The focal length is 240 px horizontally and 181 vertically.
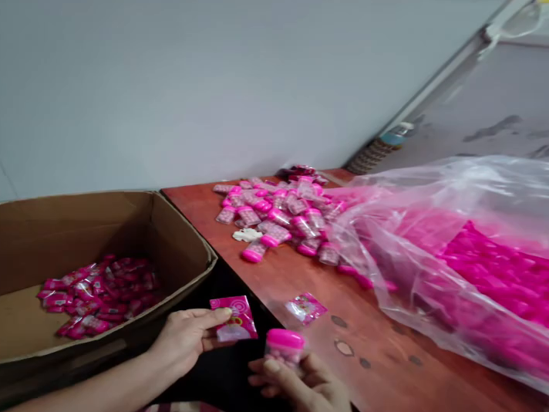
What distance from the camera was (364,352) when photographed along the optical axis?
40.7cm

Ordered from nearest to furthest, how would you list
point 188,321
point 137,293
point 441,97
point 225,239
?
point 188,321, point 225,239, point 137,293, point 441,97

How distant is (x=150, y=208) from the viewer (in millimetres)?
584

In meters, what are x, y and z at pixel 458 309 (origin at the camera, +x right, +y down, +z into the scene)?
(0.294, 0.238, 0.513)

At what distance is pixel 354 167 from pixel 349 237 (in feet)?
2.203

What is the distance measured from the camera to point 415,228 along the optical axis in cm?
57.9

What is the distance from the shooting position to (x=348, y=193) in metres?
0.677

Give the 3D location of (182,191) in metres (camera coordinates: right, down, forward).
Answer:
(-0.237, -0.057, 0.608)

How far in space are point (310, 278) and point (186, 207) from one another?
1.115 ft

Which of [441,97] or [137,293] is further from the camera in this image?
[441,97]

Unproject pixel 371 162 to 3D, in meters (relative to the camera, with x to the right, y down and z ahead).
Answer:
(0.337, -0.211, 1.142)

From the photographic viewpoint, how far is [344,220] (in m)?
0.585

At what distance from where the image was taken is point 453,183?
589 millimetres

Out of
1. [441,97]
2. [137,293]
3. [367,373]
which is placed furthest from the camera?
[441,97]

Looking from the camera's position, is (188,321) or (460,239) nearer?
(188,321)

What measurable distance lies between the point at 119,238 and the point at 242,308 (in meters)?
0.535

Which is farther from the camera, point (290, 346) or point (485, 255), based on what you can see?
point (485, 255)

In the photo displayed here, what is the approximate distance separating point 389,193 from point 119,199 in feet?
2.027

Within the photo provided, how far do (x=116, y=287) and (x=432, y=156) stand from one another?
4.022 feet

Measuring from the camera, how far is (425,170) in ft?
2.193

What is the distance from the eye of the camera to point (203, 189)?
2.139 feet

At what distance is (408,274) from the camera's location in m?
0.517

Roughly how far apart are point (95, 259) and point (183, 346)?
0.614 m
